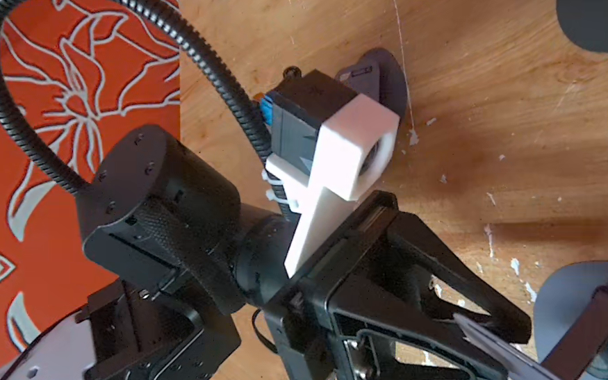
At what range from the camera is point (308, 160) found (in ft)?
0.671

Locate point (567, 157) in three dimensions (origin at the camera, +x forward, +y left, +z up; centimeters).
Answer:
(26.0, -15.5, 1.8)

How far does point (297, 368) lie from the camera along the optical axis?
8.87 inches

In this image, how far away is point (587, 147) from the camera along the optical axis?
0.823ft

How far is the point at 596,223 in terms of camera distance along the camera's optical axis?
0.803 feet

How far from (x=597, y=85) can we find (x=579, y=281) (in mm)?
103

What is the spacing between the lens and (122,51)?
0.868 m

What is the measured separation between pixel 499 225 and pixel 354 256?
130 millimetres

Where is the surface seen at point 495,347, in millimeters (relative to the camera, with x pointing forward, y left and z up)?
(196, -85, -64)

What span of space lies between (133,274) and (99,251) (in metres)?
0.022

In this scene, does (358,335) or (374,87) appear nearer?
(358,335)

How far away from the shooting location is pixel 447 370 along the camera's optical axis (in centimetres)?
20.4

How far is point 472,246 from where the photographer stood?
31.5cm

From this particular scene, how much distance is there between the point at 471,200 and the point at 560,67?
0.317ft

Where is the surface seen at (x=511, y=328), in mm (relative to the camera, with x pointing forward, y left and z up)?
(208, -98, -61)

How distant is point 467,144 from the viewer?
0.321 metres

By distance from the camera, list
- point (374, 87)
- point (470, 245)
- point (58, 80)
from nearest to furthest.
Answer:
1. point (470, 245)
2. point (374, 87)
3. point (58, 80)

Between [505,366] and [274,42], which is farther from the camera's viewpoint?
[274,42]

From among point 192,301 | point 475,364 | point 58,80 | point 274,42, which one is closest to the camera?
point 475,364

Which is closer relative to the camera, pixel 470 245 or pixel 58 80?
pixel 470 245

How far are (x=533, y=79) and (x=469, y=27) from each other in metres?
0.066

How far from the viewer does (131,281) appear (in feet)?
0.898

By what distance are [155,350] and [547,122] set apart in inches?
10.30
